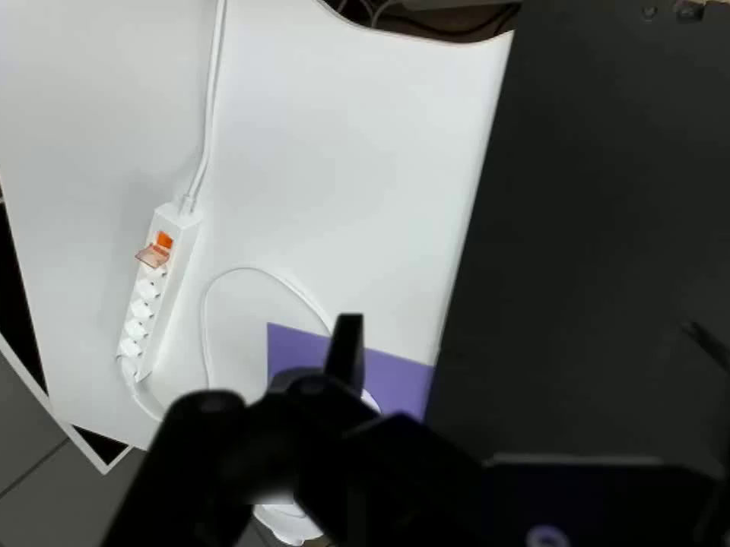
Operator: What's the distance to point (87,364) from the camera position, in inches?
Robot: About 40 in.
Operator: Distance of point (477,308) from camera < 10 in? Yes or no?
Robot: No.
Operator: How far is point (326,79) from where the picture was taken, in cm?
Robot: About 63 cm.
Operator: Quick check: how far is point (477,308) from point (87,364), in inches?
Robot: About 28 in.
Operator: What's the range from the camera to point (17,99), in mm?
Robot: About 803 mm.
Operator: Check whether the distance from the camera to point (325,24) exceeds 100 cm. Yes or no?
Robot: No.
